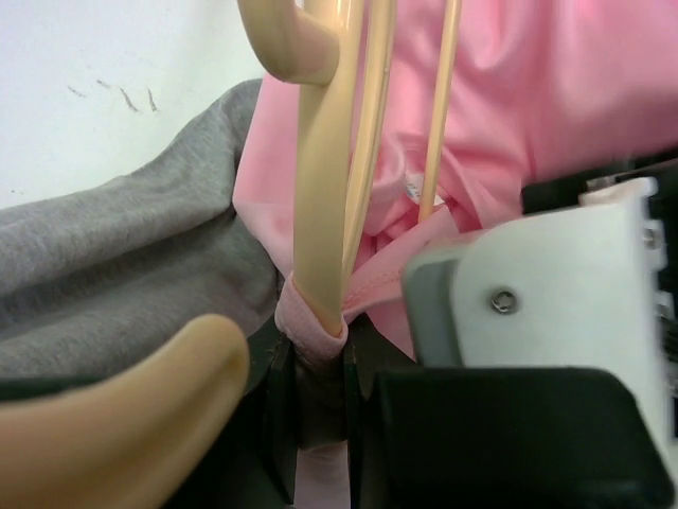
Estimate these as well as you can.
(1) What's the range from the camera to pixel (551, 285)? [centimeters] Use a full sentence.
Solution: The distance between the camera and pixel (551, 285) comes out to 7.5 cm.
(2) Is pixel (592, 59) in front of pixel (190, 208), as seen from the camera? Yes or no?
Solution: Yes
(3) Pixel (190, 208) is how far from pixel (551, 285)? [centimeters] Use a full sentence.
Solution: The actual distance between pixel (551, 285) and pixel (190, 208) is close to 20.9 cm.
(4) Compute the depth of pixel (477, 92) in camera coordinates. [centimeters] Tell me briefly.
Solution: Pixel (477, 92) has a depth from the camera of 19.9 cm.
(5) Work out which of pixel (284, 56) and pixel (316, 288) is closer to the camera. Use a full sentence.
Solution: Measured from the camera, the closer of pixel (284, 56) and pixel (316, 288) is pixel (284, 56).
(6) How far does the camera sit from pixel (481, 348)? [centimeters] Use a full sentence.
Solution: In this image, the depth of pixel (481, 348) is roughly 8.0 cm.
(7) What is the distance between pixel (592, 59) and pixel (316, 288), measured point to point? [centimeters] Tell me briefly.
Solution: The distance of pixel (592, 59) from pixel (316, 288) is about 17.3 cm.
